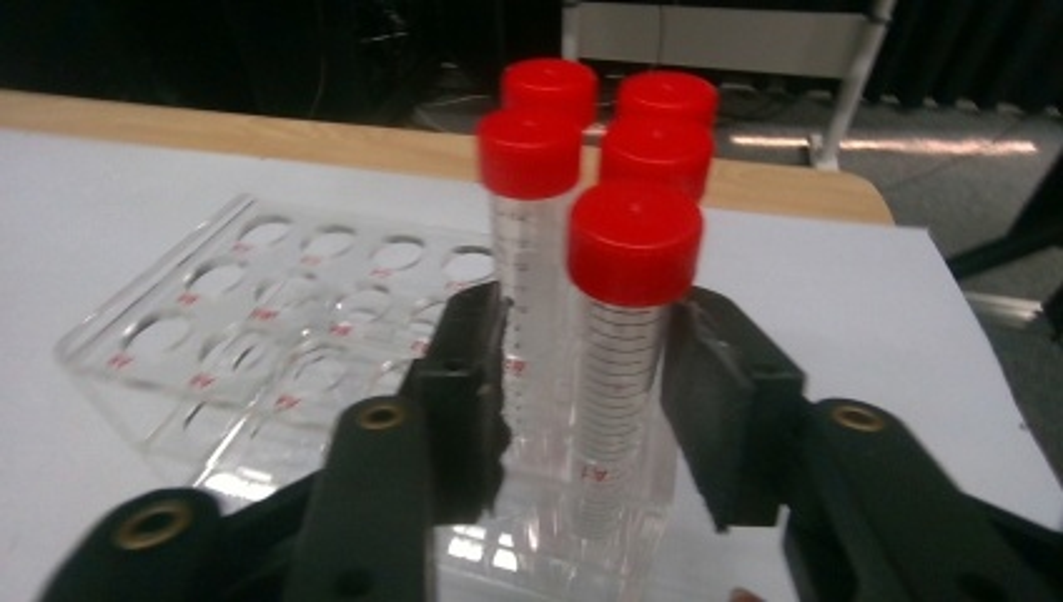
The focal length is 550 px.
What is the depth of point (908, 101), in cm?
179.3
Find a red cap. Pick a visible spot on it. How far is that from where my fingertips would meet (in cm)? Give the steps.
Where the fingertips would meet: at (573, 332), depth ~ 11.2 cm
Red cap: at (635, 219), depth ~ 8.1 cm
Forward = object depth - fingertip depth = 8.1 - 11.2 = -3.1 cm
Right of the fingertips ~ 0.7 cm
Down from the fingertips ~ -1.8 cm
Distance = sqrt(forward**2 + right**2 + down**2) = sqrt((-3.1)**2 + 0.7**2 + (-1.8)**2) = 3.7 cm
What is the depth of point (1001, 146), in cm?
161.7
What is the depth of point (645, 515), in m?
0.11
